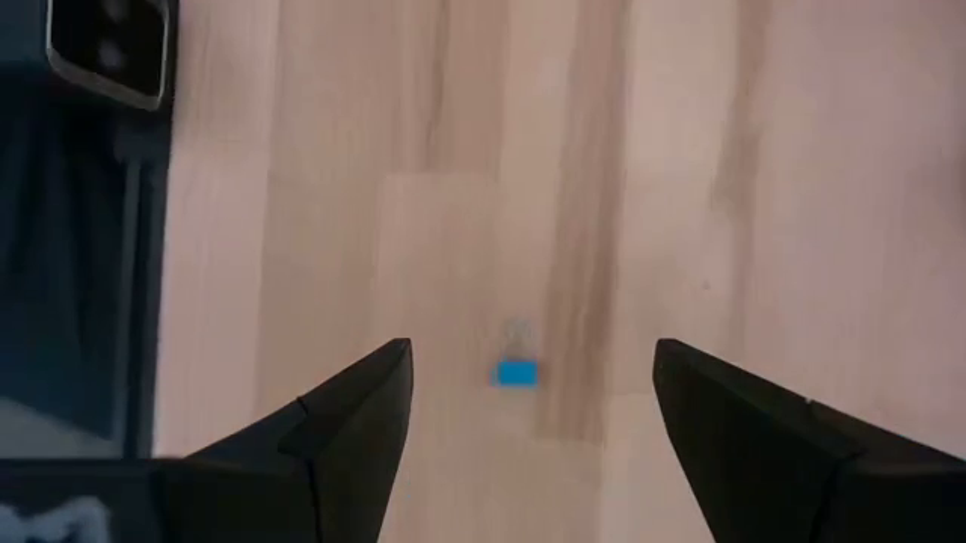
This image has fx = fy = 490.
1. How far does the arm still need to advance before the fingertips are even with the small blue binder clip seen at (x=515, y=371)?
0.068m from the fingertips.
